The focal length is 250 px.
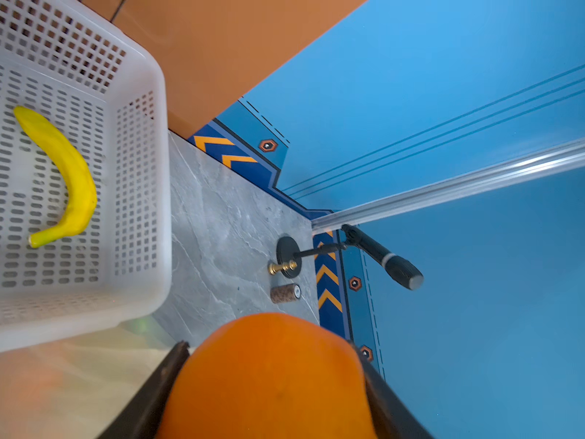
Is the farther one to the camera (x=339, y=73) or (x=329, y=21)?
(x=339, y=73)

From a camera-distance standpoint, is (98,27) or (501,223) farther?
(501,223)

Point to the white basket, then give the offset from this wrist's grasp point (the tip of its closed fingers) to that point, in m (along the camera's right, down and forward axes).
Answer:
[134, 190], offset (-0.206, -0.086, 0.218)

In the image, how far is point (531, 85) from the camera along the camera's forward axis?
0.495 meters

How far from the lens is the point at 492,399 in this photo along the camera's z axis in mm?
621

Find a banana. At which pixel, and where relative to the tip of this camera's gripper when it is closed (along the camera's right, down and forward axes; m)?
(70,178), offset (-0.271, -0.097, 0.185)

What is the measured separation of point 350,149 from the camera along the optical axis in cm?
61.7

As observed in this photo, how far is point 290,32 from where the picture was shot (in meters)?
0.357

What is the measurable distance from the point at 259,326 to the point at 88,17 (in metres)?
0.412

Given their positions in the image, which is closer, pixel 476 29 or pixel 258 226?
pixel 476 29

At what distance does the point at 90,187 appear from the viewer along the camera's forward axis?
0.296m

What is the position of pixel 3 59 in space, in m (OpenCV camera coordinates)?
(-0.361, -0.187, 0.265)

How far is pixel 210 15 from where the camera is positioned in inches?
12.69

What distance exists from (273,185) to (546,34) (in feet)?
1.864

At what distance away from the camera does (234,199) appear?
23.20 inches

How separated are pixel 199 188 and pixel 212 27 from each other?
26.9 centimetres

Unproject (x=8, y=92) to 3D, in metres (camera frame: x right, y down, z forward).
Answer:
(-0.352, -0.148, 0.264)

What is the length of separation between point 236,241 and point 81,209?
31.5cm

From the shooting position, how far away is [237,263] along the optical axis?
1.799 ft
